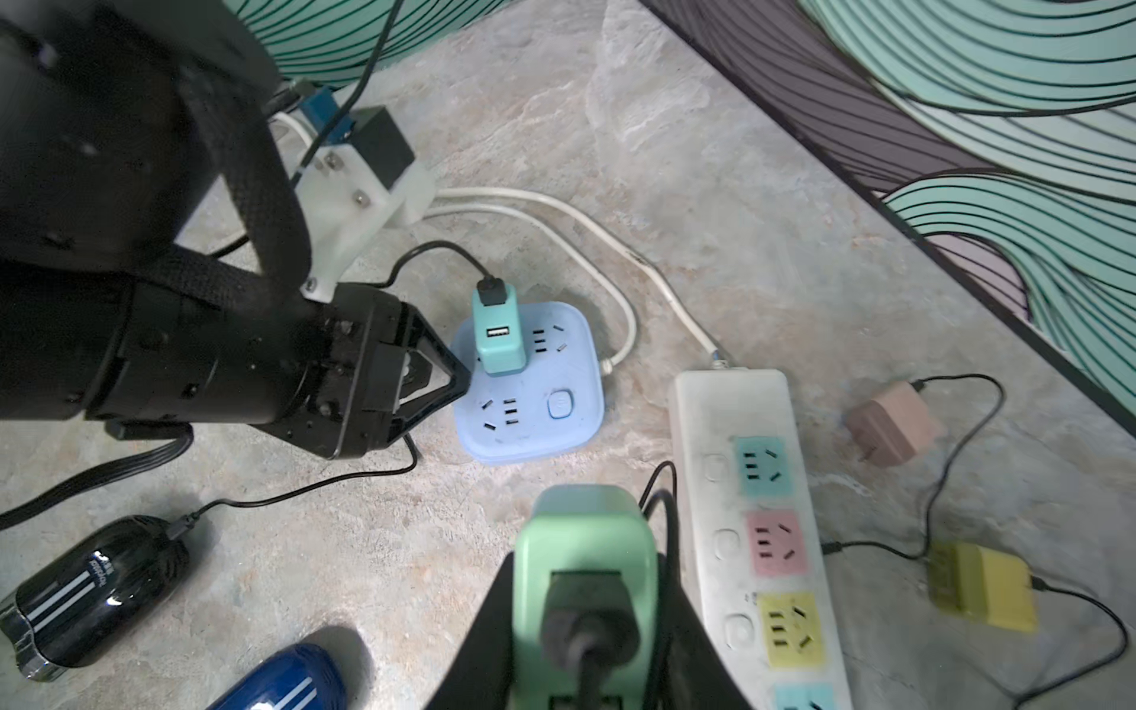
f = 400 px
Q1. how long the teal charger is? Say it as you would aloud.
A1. five centimetres

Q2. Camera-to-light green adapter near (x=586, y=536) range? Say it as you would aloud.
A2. seven centimetres

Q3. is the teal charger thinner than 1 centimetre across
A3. no

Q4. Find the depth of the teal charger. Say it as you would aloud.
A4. twenty-two centimetres

